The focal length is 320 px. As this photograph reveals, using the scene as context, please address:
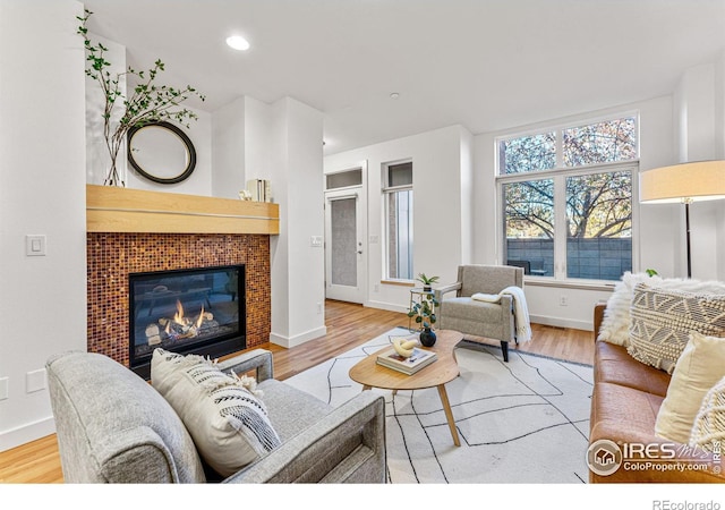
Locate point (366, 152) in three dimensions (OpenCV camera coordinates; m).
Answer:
(0.06, -1.64, 5.14)

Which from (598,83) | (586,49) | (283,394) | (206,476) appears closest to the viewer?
(206,476)

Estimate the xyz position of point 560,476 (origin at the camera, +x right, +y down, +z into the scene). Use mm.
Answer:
(907, 1016, 1477)

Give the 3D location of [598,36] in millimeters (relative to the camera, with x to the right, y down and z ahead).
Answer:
(1741, -1607, 2373)

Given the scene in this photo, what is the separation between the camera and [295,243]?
134 inches

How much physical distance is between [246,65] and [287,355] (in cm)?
262

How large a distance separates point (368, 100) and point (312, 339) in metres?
2.67

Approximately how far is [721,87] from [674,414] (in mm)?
3110

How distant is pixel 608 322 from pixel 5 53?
145 inches

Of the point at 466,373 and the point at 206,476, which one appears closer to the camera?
the point at 206,476

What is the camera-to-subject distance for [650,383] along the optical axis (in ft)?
4.76

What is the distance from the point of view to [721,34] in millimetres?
2398

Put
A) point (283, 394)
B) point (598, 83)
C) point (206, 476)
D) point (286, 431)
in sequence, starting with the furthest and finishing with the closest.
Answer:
1. point (598, 83)
2. point (283, 394)
3. point (286, 431)
4. point (206, 476)

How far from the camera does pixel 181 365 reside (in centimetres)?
104

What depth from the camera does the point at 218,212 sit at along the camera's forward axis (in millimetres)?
2883

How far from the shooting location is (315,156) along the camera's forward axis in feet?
11.8

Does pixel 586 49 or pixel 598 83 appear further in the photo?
pixel 598 83

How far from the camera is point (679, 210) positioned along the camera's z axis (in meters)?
3.24

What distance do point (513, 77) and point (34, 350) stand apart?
161 inches

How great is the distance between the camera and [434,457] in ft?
5.35

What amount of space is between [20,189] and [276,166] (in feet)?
6.48

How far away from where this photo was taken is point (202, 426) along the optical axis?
2.63 ft

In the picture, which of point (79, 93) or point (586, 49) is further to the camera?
point (586, 49)
